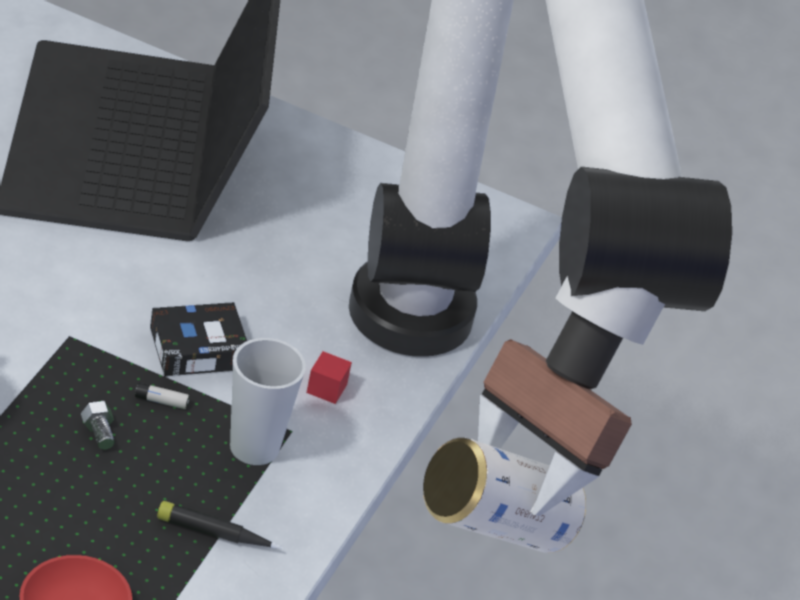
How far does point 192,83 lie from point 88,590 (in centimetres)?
75.3

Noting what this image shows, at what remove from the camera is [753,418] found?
337.8 centimetres

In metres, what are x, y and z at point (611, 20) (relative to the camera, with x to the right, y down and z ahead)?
(0.164, -0.217, 1.658)

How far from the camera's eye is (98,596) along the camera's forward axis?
1860 mm

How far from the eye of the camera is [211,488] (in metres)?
1.98

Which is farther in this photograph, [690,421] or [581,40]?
[690,421]

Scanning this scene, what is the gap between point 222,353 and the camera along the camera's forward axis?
2.08 m

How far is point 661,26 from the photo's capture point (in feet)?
13.73

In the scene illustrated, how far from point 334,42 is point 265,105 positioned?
6.096 feet

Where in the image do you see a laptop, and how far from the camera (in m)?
[137, 132], 2.341 m

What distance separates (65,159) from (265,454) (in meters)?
0.47

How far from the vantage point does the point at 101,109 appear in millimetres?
2361

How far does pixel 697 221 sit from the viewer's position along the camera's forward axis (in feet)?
5.16

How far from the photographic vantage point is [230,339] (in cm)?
209.7

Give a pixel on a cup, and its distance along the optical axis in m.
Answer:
(263, 397), 1.945 m

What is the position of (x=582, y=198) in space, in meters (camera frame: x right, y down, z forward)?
(0.136, -0.076, 1.589)

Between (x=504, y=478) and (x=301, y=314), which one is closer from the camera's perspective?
(x=504, y=478)

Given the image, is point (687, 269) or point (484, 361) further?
point (484, 361)

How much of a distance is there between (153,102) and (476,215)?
0.47m
